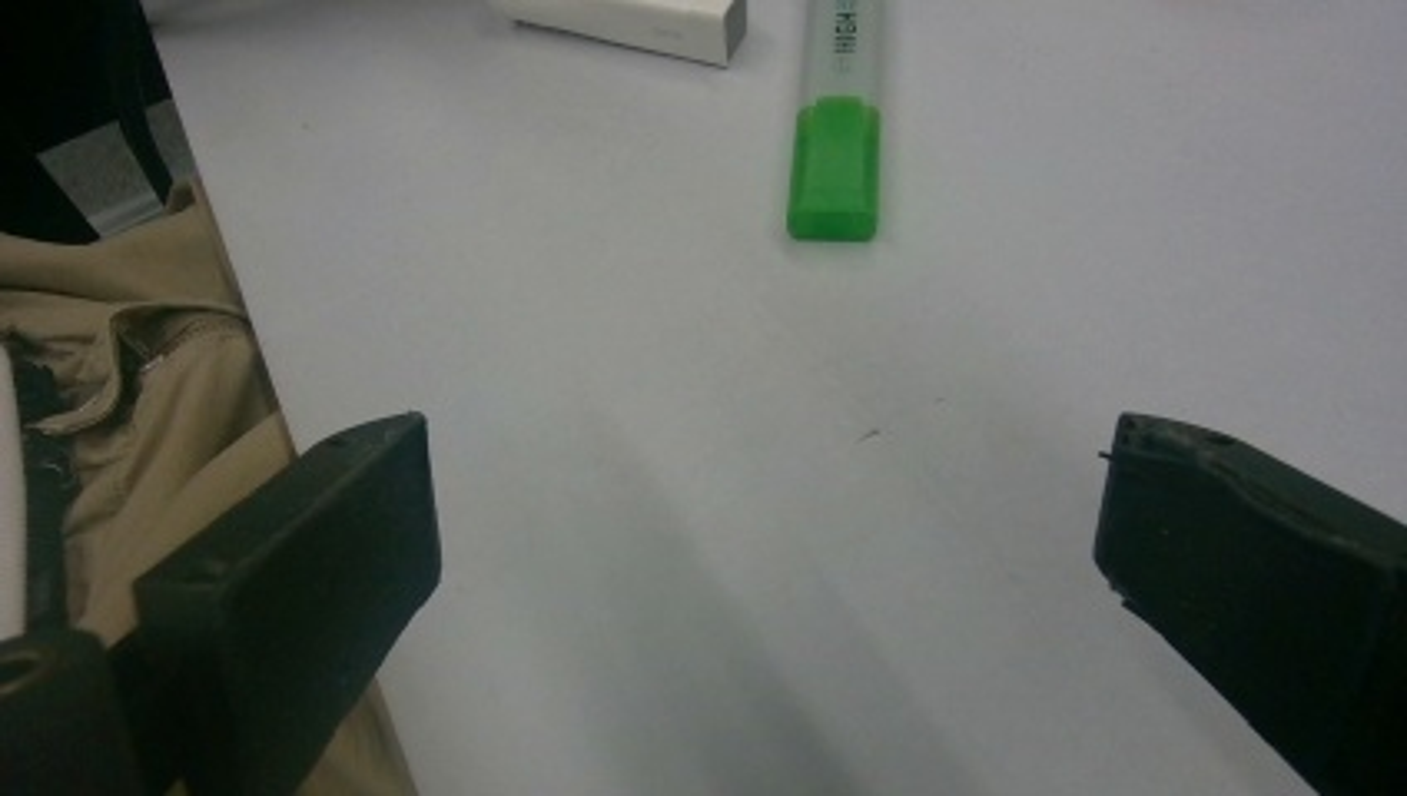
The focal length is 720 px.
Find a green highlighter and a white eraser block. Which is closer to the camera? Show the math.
Green highlighter: pixel (834, 210), depth ≈ 18.8 cm
White eraser block: pixel (671, 34), depth ≈ 23.6 cm
Depths: 18.8 < 23.6
Closer to the camera: green highlighter
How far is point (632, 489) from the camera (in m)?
0.168
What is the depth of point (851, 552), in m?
0.155
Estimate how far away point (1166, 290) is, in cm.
17.8
